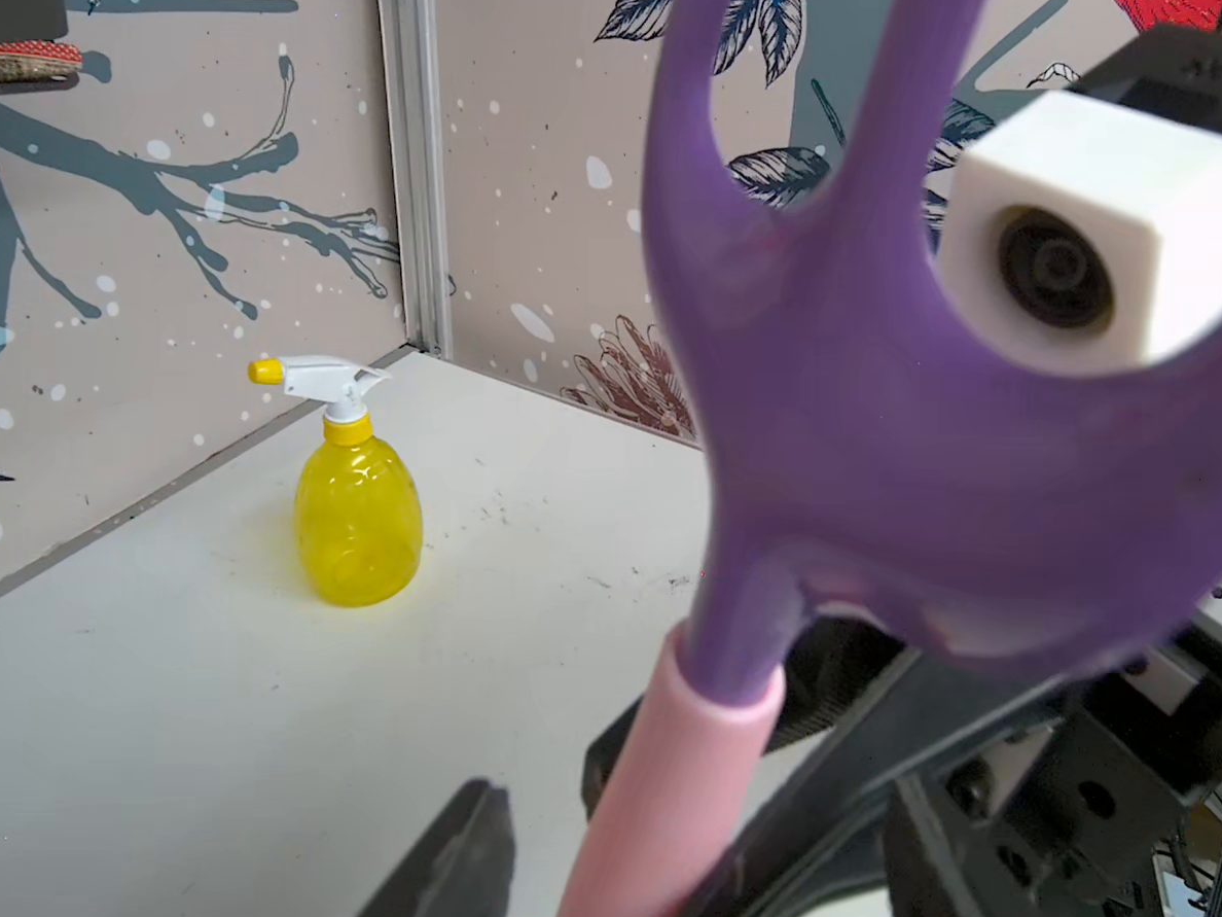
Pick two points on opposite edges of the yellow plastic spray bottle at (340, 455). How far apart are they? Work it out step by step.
Actual size ~ 18.4 cm
Endpoints: (312, 356), (382, 599)
Apparent size = sqrt((382 - 312)**2 + (599 - 356)**2) = 253 px
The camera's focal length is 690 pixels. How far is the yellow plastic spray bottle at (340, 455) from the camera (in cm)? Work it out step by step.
Distance = focal length * actual size / apparent size = 690 * 18.4 / 253 = 50.2 cm
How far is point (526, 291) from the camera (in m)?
0.854
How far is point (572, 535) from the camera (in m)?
0.628
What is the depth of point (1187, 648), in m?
0.130
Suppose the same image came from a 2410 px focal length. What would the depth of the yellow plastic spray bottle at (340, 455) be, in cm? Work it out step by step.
Distance = focal length * actual size / apparent size = 2410 * 18.4 / 253 = 175.3 cm
